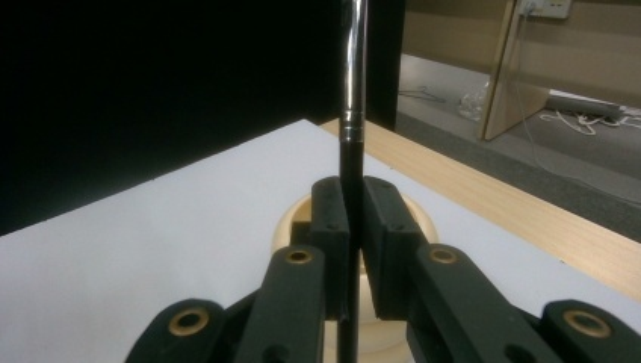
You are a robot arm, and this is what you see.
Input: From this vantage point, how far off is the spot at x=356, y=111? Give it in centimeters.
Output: roughly 8.2 cm
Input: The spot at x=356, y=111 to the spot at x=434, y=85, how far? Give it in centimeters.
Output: roughly 253.7 cm
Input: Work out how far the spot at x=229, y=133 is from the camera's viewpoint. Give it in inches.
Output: roughly 32.1 in
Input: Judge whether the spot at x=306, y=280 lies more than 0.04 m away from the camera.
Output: yes
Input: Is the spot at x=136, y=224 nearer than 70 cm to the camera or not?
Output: yes
